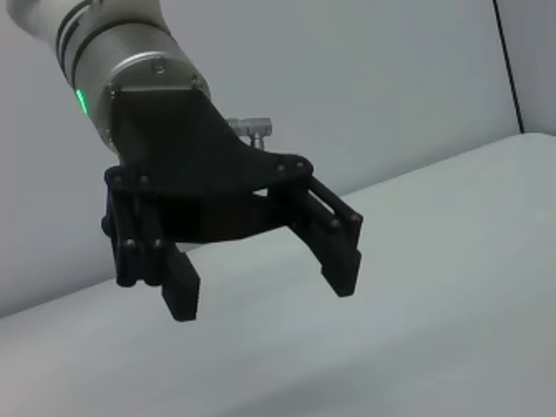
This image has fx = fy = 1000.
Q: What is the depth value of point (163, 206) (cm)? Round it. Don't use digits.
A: Forty-four centimetres
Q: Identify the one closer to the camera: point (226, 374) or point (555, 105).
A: Point (226, 374)
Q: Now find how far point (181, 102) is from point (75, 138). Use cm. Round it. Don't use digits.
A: Forty-five centimetres
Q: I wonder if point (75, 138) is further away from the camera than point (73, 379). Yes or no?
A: Yes
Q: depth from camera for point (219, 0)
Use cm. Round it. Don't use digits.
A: Ninety-two centimetres
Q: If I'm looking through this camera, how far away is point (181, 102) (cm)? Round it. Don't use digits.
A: Forty-eight centimetres
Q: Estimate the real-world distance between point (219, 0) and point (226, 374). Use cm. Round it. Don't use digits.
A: Thirty-nine centimetres
